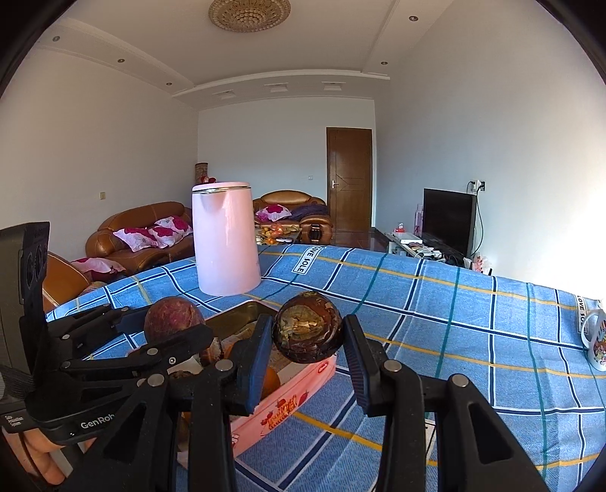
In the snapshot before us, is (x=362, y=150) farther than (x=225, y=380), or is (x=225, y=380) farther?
(x=362, y=150)

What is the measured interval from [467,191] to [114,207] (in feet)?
12.438

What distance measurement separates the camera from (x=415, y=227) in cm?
234.2

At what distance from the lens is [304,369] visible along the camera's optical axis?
0.196 metres

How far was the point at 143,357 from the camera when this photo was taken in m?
0.098

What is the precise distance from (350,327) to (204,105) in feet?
16.599

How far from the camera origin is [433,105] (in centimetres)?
169.2

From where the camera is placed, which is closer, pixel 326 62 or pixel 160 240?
pixel 160 240

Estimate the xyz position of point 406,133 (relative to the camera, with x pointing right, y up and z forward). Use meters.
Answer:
(1.320, 1.669, 2.525)

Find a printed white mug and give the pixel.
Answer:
[598, 341]

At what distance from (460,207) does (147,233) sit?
2.890 m

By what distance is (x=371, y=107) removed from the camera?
12.114ft

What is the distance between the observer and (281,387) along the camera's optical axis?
0.172 metres

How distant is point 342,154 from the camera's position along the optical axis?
4.064 meters

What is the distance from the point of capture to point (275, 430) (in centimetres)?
17.1

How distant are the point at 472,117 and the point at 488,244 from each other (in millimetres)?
981

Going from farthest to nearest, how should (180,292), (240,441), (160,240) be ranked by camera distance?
(160,240), (180,292), (240,441)

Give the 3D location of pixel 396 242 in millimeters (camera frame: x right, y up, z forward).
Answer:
(874, 181, 2136)
